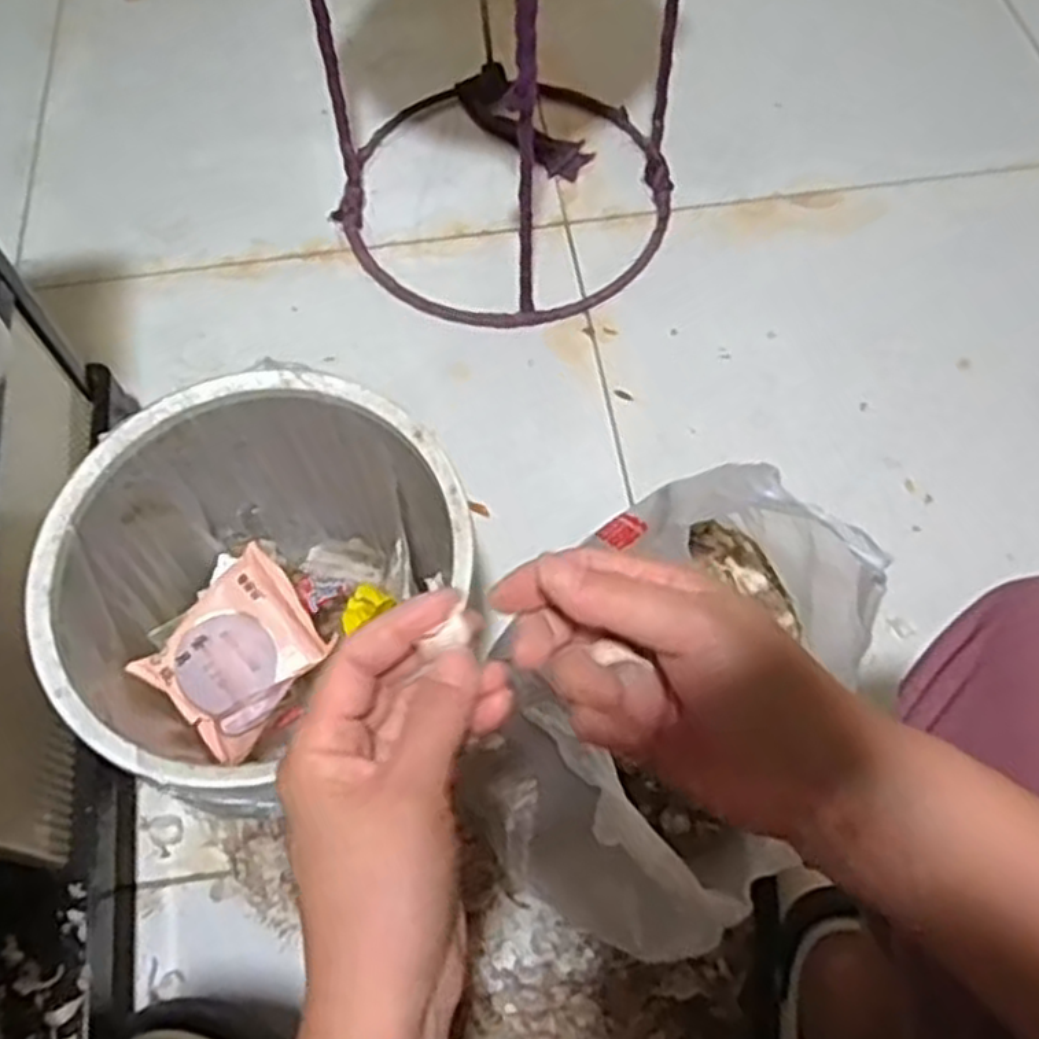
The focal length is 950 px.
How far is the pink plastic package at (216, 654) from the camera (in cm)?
60.8
